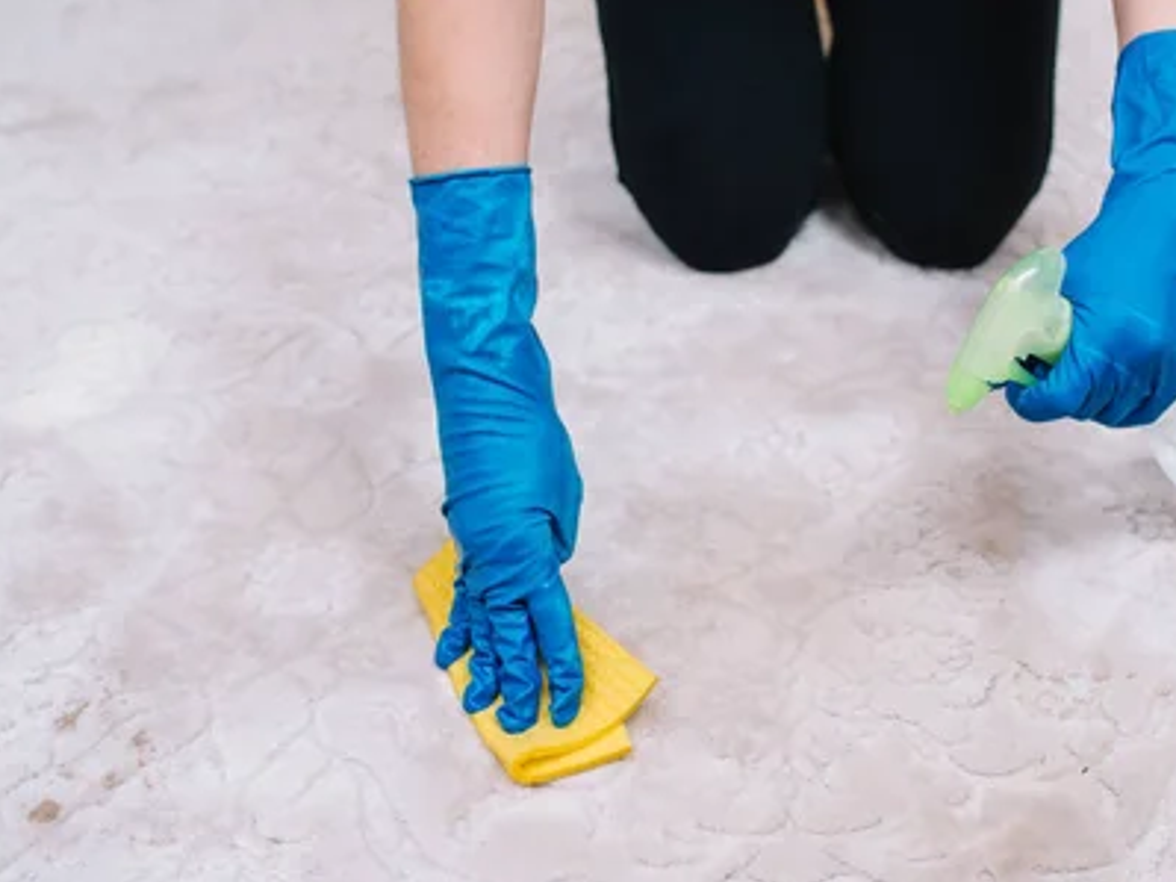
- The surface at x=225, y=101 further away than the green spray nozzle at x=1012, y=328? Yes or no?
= yes
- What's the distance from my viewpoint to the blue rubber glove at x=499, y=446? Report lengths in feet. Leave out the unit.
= 4.3
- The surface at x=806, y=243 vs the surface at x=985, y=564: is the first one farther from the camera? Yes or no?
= yes
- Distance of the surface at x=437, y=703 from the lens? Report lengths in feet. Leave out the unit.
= 4.4
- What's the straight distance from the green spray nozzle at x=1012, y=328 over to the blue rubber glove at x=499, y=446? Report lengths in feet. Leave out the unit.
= 0.9
